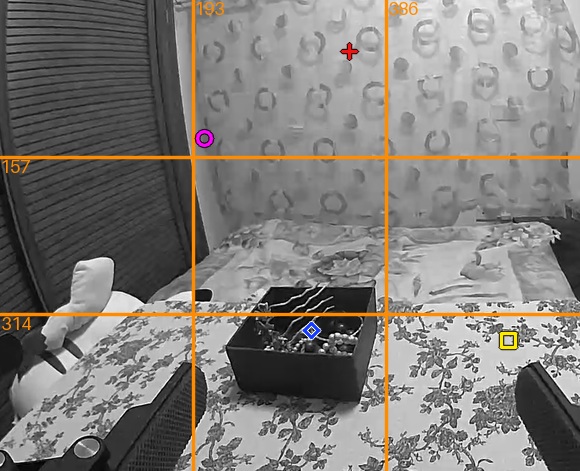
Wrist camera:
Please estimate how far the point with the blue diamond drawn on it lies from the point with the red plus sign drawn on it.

Straight line: 1.97 m.

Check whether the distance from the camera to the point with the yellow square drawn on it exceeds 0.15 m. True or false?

true

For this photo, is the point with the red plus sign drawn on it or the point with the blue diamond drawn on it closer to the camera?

The point with the blue diamond drawn on it is closest.

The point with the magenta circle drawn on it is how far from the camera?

The depth is 2.42 m.

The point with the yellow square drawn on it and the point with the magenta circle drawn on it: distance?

approx 2.34 m

